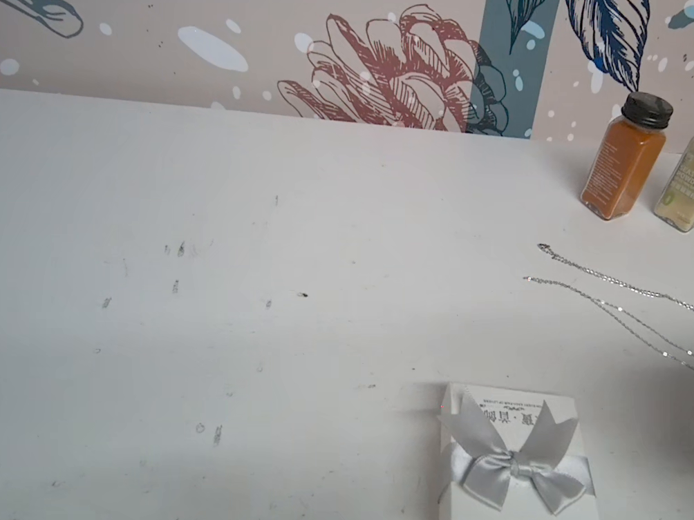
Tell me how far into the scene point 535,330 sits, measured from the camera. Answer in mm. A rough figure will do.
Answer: approximately 326 mm
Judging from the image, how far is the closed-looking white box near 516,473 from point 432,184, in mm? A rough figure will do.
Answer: approximately 306 mm
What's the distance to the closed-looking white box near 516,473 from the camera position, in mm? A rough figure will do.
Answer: approximately 206 mm
